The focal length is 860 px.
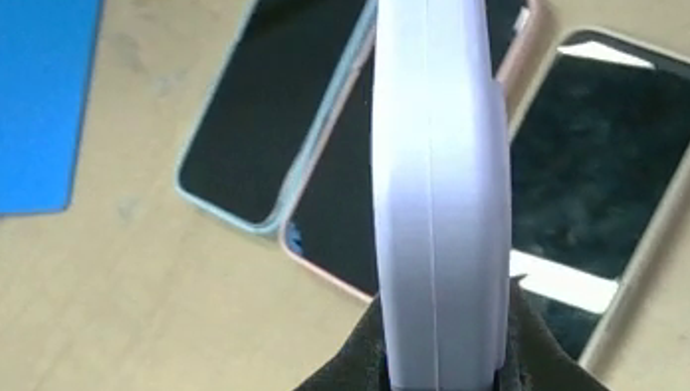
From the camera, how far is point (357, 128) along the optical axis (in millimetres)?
390

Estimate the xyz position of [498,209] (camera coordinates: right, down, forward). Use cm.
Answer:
(1.5, 0.1, 8.2)

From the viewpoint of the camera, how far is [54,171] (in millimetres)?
512

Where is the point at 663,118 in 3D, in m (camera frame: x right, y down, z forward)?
(0.120, -0.029, 0.314)

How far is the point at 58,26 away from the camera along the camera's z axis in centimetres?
54.1

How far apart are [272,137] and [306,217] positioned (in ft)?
0.152

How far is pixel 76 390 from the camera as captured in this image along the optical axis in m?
0.463

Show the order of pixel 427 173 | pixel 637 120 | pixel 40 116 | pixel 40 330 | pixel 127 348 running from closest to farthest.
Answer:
1. pixel 427 173
2. pixel 637 120
3. pixel 127 348
4. pixel 40 330
5. pixel 40 116

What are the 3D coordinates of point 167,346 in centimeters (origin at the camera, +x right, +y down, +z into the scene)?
(-8.5, 7.4, 43.7)

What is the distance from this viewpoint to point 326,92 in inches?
15.94

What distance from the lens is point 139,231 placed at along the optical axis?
467mm

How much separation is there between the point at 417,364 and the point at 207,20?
411mm

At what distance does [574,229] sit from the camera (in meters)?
0.322

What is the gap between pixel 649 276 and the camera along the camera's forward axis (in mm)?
312

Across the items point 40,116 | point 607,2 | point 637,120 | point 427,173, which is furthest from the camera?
point 40,116

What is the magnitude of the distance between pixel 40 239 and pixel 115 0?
14.4 cm

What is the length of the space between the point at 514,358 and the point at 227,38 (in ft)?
1.270

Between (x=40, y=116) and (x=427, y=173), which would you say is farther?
(x=40, y=116)

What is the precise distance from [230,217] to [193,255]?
0.038 meters

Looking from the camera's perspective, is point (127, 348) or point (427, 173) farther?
point (127, 348)

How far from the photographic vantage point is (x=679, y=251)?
12.18 inches

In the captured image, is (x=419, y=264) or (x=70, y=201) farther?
(x=70, y=201)

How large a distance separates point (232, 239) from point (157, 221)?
0.172 ft
